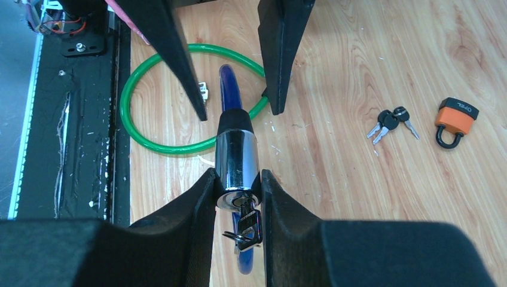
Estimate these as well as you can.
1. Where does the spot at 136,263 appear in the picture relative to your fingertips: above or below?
In the picture, the spot at 136,263 is below the fingertips.
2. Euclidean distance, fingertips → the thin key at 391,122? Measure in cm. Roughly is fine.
About 31 cm straight-line.
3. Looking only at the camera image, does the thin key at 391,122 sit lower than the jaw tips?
No.
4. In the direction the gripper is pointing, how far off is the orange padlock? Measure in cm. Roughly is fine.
Still 19 cm.
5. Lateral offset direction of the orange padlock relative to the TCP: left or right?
I'd say right.
